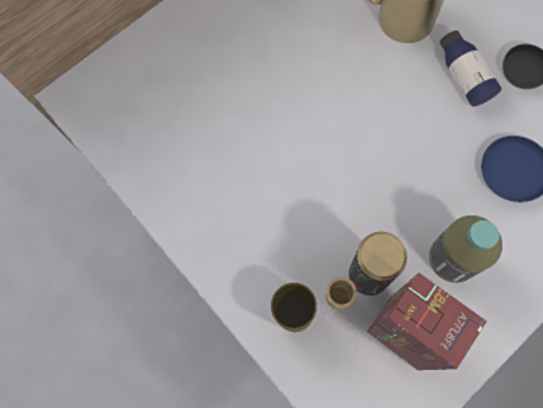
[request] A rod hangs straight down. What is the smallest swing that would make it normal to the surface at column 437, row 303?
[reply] 0°.
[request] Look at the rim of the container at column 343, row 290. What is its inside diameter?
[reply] 28 mm.
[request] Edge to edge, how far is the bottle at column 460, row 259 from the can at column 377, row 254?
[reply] 53 mm.
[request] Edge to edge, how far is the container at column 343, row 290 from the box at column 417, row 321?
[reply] 33 mm.
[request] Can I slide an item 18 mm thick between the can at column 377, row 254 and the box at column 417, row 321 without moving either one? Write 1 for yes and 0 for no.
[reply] 0
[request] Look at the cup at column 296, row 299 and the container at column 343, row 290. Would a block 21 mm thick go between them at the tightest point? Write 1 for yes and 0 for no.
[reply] 0
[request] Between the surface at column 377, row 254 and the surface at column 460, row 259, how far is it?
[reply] 101 mm.
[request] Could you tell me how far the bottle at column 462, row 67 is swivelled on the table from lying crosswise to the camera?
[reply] 66°.
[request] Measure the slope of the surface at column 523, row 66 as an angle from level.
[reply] 0°.
